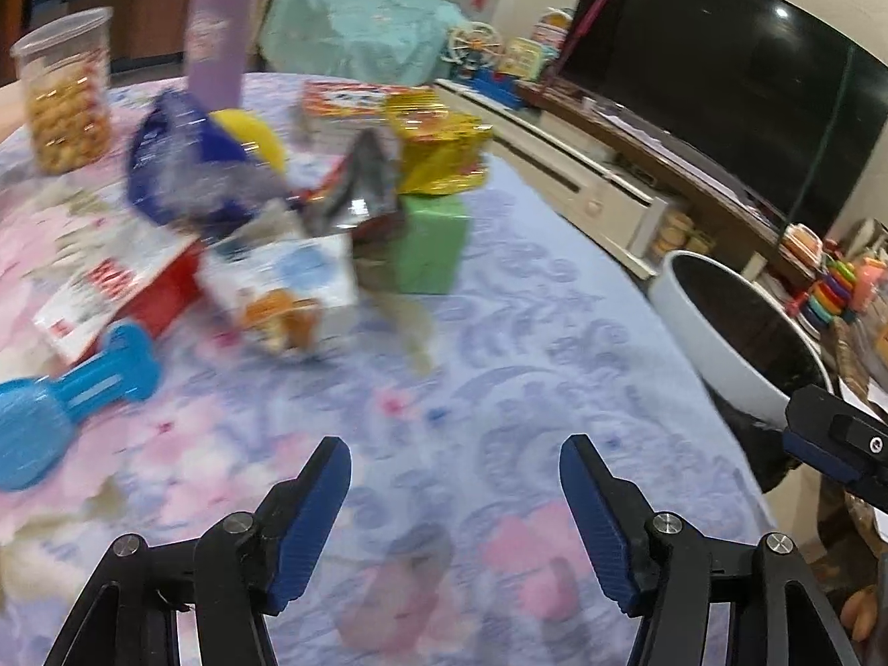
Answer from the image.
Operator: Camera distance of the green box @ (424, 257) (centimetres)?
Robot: The green box @ (424, 257) sits about 21.1 cm away.
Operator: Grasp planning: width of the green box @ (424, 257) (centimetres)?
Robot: About 3.4 cm across.
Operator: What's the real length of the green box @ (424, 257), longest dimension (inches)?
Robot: Roughly 2.1 in at its longest.
